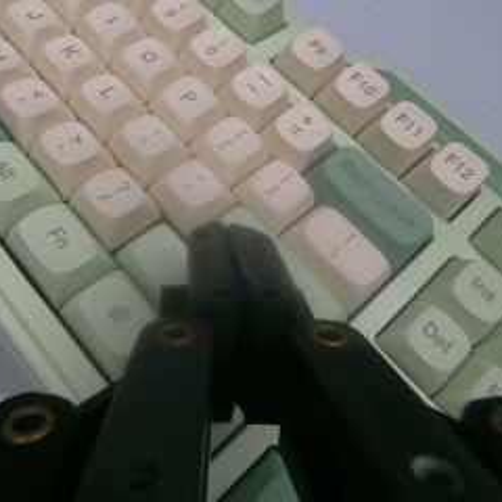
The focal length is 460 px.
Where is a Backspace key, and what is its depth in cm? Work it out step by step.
Position in the image: (373, 206)
Edges: (324, 161), (419, 249)
Apparent size = sqrt((419 - 324)^2 + (249 - 161)^2) = 129 px
Actual size: about 3.5 cm
Depth = focal length * actual size / apparent size = 460 * 3.5 / 129 = 12.5 cm
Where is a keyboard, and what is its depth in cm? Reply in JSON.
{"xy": [216, 147], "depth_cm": 12.7}
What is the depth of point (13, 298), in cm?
10.6
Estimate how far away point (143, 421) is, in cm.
5.6
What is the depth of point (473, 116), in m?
0.208
